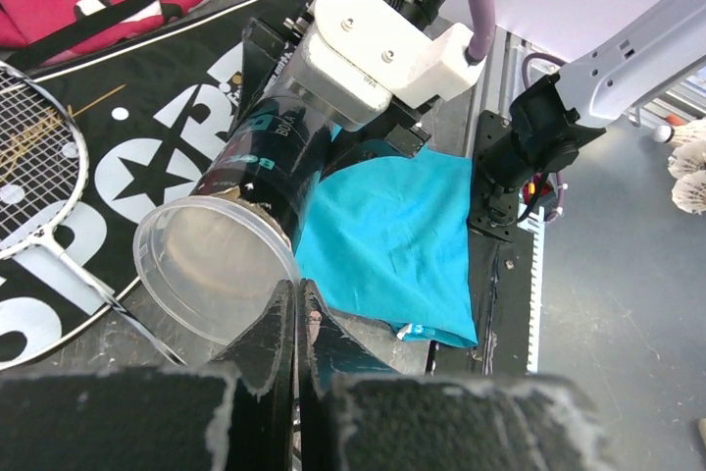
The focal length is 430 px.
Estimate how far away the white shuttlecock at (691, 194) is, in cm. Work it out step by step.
True size ≈ 6.0 cm
Opposite edges: (691, 174), (691, 212)
Apparent size = 212 − 174 = 38 px
Depth = focal length × true size / apparent size = 430 × 6.0 / 38 = 67.9 cm
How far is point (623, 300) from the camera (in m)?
0.55
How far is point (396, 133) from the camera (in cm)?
23.1
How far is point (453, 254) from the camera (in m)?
0.48
